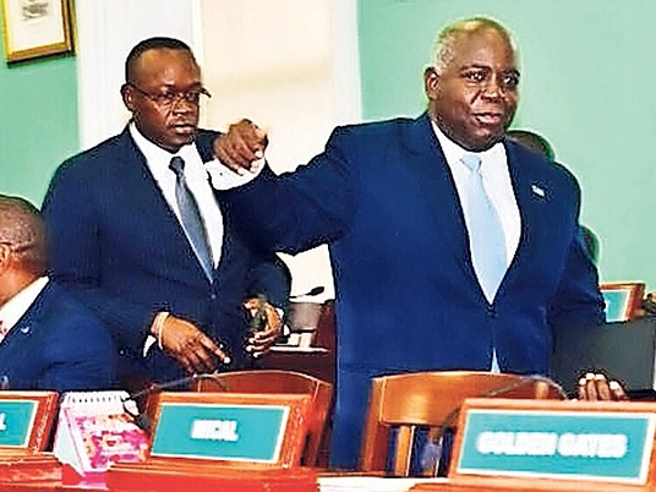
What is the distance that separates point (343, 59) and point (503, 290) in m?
3.58

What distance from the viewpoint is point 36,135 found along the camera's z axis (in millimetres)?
6303

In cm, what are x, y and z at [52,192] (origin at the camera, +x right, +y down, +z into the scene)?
(-58, -11, 349)

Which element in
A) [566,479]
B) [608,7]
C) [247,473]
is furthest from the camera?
[608,7]

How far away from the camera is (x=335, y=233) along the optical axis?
111 inches

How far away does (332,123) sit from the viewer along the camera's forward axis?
20.6ft

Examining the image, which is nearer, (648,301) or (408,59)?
(648,301)

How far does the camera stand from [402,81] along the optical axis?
6.22 m

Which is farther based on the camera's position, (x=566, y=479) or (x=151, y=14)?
(x=151, y=14)

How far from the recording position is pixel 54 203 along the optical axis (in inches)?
137

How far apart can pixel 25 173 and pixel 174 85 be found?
10.3ft

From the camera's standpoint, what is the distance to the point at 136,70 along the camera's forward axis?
11.3 feet

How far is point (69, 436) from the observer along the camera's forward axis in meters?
2.30

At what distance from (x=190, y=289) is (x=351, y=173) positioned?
2.62 feet

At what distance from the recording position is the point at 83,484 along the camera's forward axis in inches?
86.6

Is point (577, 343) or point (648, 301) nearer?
point (577, 343)

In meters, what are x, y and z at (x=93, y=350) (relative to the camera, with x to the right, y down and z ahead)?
(-0.40, 0.18, 2.80)

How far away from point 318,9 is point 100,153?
2961 millimetres

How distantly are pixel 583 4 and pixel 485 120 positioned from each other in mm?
3070

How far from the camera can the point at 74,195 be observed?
3456 millimetres

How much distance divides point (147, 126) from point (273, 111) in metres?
2.96

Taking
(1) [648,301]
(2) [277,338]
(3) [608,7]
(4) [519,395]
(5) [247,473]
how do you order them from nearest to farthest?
1. (5) [247,473]
2. (4) [519,395]
3. (2) [277,338]
4. (1) [648,301]
5. (3) [608,7]

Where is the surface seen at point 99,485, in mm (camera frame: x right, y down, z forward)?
(-299, 313, 2175)
